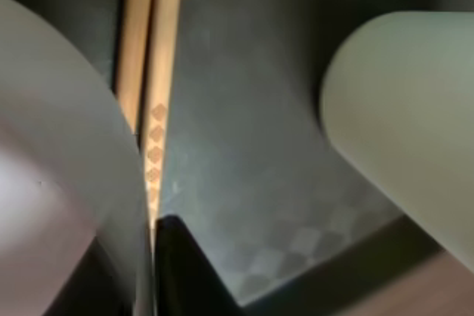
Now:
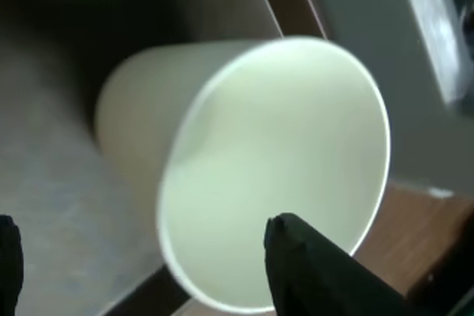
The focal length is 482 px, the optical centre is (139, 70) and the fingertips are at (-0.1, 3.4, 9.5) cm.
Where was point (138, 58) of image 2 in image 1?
[394, 24]
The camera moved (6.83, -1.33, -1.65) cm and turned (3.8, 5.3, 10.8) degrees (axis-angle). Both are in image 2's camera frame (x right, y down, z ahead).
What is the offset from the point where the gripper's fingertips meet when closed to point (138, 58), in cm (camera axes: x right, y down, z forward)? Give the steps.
Match in image 1: (394, 24)
Lens distortion: small
Without the rotation = (394, 24) rotated by (-3.8, -5.3, -10.8) degrees = (329, 17)
Disparity in x = 329 − 138 = 191 px
Pixels from centre = 329 − 139 = 190 px
Depth = (focal length × move right − pixels from centre × move ahead) / disparity = (482 × 6.83 − 190 × (-1.65)) / 191 = (3292.06 − (-313.5)) / 191 = 3605.56 / 191 = 18.9 cm
Right of the camera = (x − centre x) × depth / focal length = (138 − 139) × 18.9 / 482 = 0.0 cm
Down from the camera = (y − centre y) × depth / focal length = (58 − 70) × 18.9 / 482 = -0.5 cm
Offset = (right, down, depth) − fingertips = (0.0, -0.5, 18.9) − (-0.1, 3.4, 9.5) = (0.1, -3.9, 9.4) cm
Between the fingers? no
